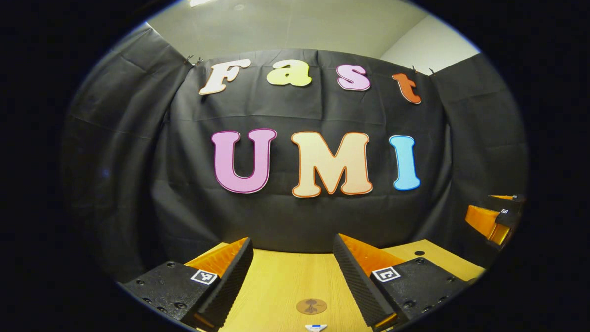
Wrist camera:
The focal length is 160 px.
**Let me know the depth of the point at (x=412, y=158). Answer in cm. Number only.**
62.9

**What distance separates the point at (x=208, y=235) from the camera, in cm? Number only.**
62.1

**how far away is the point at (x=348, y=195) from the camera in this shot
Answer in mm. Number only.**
630

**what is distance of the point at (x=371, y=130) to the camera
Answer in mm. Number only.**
655

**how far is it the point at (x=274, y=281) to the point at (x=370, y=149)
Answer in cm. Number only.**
70.7

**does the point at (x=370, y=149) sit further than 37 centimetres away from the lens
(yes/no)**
yes

